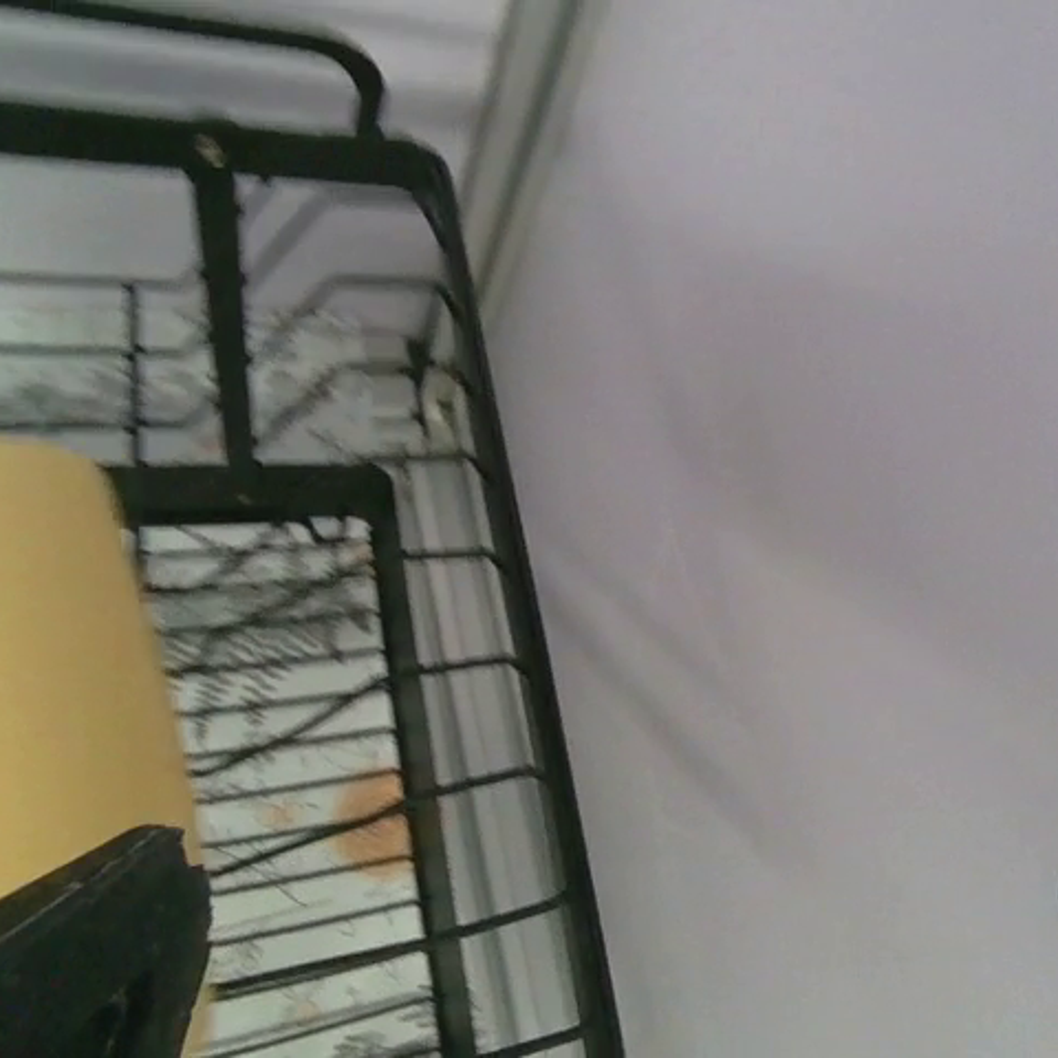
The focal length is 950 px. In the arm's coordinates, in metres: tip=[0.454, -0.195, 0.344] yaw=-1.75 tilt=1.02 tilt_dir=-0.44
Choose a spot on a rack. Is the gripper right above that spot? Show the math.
Rack: pixel (278, 406)
Going straight down, the gripper lands at: (339, 1027)
Offset right in the picture ≈ -0.074 m
Offset up in the picture ≈ 0.273 m
Picture right, in the arm's axes = (cos(yaw), sin(yaw)) = (cos(-1.75), sin(-1.75)) = (-0.178, -0.984)
Picture up, in the arm's axes = (-sin(yaw), cos(yaw)) = (0.984, -0.178)
Move = offset right · picture right + offset up · picture up = -0.074 · (-0.178, -0.984) + 0.273 · (0.984, -0.178) = (0.282, 0.024) m
New position = tip + move = (0.454, -0.195) + (0.282, 0.024) = (0.736, -0.171) m
Length of the move = √(0.282² + 0.024²) = 0.283 m
Lined up (within 0.02 m)? 0.283 ≥ 0.02, so no
